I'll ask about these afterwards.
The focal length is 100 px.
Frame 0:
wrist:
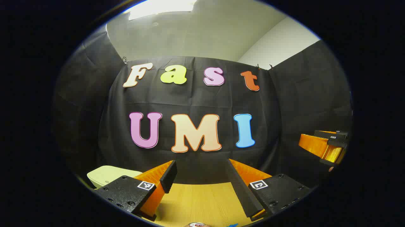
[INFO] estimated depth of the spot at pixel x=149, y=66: 770 millimetres.
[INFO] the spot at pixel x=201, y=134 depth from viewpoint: 670 millimetres.
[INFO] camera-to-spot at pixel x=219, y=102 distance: 750 millimetres.
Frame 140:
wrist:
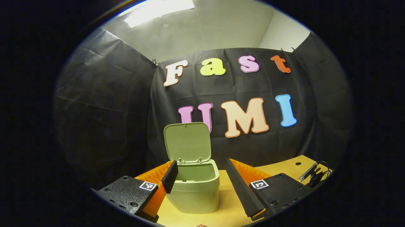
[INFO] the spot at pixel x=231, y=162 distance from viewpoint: 130 millimetres.
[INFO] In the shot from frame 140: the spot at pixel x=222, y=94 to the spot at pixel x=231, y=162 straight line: 695 millimetres.
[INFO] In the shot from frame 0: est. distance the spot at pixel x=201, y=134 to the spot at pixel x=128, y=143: 584 millimetres.
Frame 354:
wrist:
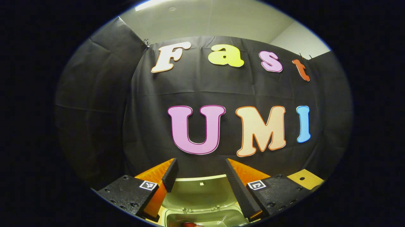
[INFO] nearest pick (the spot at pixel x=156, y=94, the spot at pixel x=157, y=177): The spot at pixel x=157, y=177.
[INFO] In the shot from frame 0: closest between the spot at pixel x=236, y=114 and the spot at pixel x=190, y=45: The spot at pixel x=236, y=114.
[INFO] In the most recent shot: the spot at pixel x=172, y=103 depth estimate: 537 millimetres.
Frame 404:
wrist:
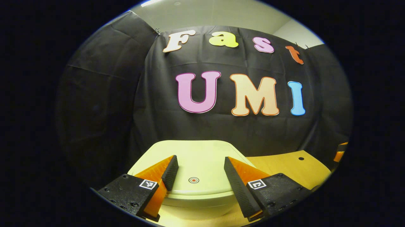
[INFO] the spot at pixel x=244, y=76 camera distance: 563 millimetres.
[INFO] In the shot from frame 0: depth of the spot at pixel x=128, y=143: 613 millimetres.
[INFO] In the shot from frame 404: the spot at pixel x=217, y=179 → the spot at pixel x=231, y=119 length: 529 millimetres.
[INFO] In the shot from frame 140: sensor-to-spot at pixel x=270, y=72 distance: 663 millimetres.
